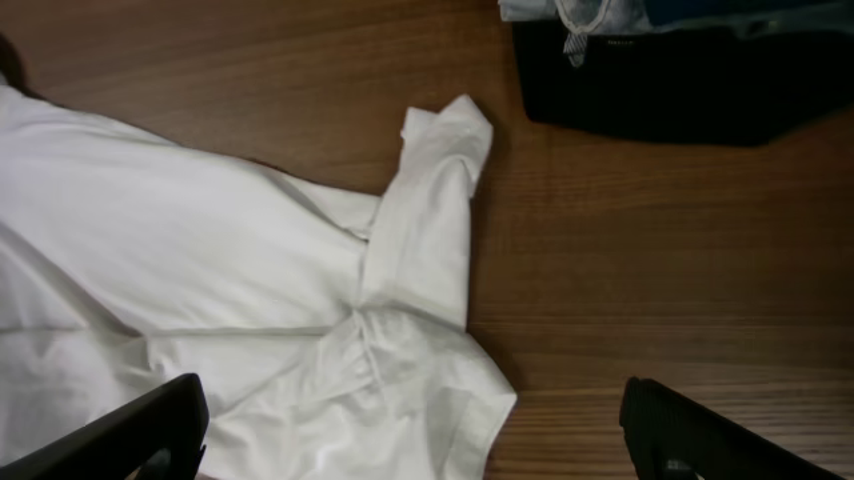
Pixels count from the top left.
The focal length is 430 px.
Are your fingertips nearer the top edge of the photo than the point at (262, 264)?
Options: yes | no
no
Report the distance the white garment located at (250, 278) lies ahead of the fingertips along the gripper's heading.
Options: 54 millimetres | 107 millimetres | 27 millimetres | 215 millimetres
215 millimetres
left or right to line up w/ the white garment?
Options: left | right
left
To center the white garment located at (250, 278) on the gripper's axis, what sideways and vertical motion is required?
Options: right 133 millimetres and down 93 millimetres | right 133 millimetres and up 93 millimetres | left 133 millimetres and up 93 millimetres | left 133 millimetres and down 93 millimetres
left 133 millimetres and down 93 millimetres
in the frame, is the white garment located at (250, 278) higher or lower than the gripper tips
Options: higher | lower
higher
